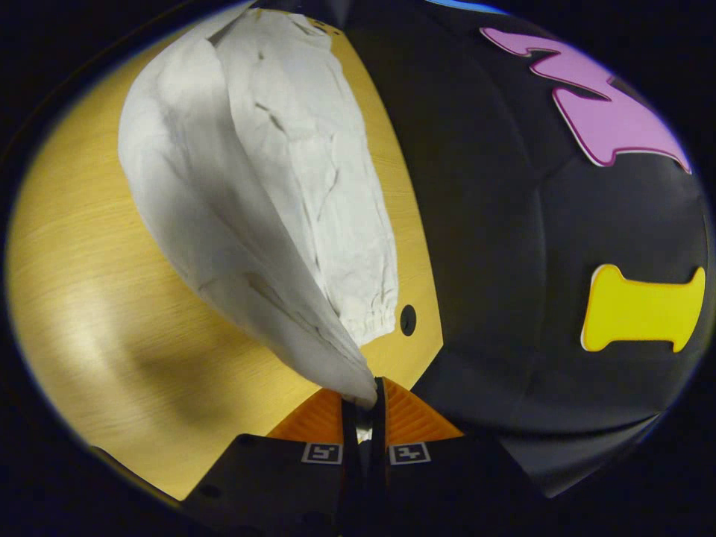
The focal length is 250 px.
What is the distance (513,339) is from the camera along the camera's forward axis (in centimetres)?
35.4

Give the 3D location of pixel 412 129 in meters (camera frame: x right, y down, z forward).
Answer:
(0.104, -0.305, 0.380)

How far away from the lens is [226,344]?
15.4 centimetres

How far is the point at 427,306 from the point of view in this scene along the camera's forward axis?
442 millimetres

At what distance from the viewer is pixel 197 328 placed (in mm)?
139

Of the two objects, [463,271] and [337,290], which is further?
[463,271]

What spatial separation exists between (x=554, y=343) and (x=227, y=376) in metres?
0.460

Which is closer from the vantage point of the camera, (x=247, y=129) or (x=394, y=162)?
(x=247, y=129)

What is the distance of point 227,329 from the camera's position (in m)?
0.157

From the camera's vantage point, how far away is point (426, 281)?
44.7 cm

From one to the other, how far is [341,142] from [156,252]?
0.266m

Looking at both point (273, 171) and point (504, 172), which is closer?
point (273, 171)

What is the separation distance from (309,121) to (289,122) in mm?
35

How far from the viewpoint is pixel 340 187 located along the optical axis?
0.884 ft

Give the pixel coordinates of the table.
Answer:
(101, 299)

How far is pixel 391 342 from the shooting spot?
336mm

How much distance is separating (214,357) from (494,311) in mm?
429

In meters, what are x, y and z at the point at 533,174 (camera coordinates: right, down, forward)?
(0.261, -0.161, 0.258)
